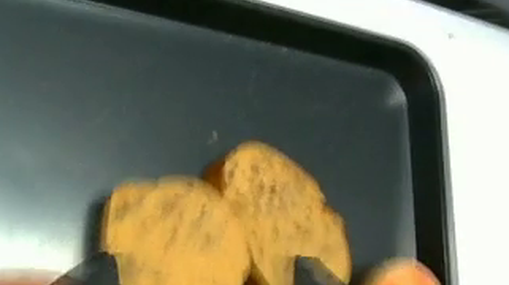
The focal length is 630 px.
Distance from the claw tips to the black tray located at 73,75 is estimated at 226 mm.
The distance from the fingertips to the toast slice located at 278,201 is 217 mm.
